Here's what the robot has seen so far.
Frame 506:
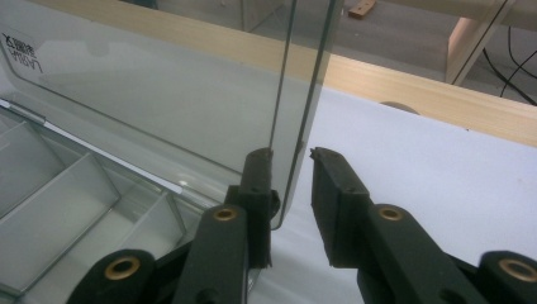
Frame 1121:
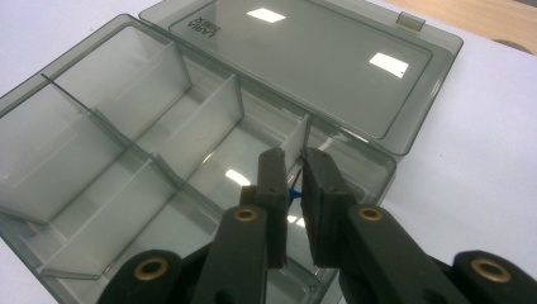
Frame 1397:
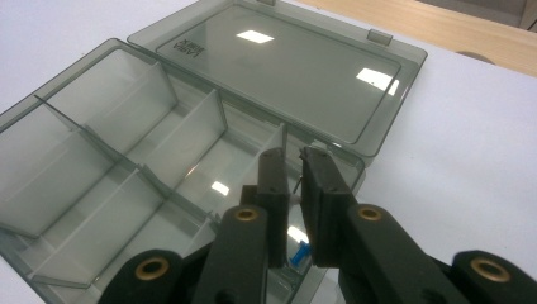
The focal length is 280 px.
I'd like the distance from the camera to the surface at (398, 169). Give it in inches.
~7.3 inches.
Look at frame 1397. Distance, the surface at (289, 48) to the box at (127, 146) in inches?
~6.2 inches.
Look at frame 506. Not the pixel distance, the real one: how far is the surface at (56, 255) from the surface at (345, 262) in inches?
~5.7 inches.
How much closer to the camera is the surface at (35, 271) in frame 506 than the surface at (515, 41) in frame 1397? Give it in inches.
5.5 inches.
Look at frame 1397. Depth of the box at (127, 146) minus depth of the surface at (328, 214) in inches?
~4.7 inches.
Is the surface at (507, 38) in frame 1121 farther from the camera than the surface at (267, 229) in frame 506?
Yes.
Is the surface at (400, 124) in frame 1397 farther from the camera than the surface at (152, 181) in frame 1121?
Yes.
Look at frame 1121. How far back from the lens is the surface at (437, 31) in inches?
~8.9 inches.
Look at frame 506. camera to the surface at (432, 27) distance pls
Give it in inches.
~75.2 inches.
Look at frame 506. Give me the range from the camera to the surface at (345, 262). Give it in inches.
~3.1 inches.
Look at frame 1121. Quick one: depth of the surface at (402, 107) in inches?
~7.6 inches.
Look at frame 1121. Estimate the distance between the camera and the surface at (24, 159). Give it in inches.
~6.9 inches.
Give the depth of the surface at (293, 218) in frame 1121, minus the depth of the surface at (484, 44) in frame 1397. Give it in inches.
-4.4 inches.
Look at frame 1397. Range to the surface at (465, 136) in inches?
~7.7 inches.
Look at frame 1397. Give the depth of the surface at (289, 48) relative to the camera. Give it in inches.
~9.7 inches.
